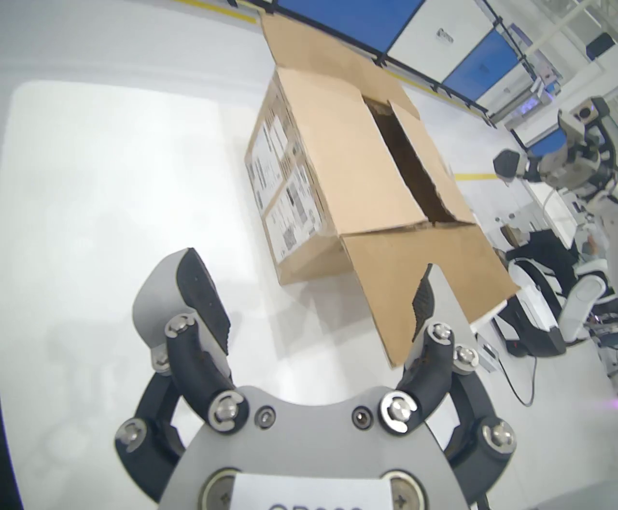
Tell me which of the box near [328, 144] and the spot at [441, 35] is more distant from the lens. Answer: spot at [441, 35]
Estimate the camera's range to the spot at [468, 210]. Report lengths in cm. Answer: 38.2
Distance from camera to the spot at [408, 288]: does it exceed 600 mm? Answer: No
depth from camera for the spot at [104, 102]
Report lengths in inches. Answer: 12.2
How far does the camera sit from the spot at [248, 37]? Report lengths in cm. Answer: 158.9
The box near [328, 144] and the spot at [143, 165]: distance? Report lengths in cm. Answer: 26.0
